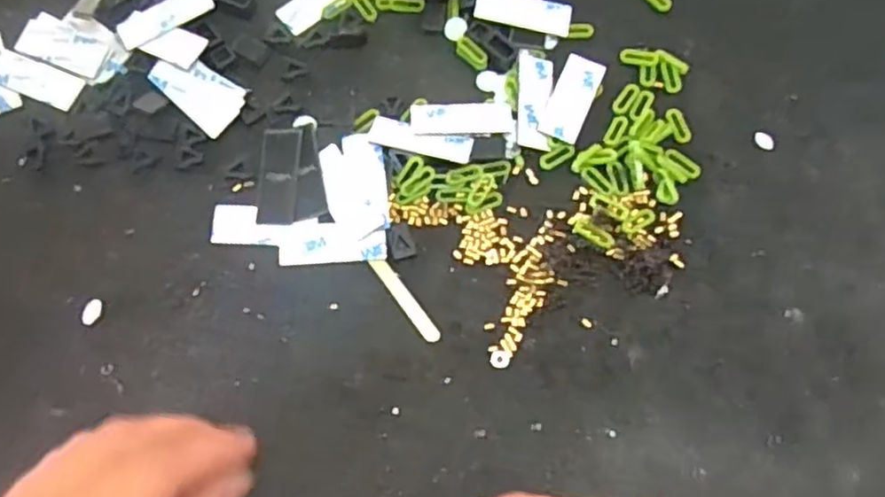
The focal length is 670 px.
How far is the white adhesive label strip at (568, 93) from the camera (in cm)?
34.9
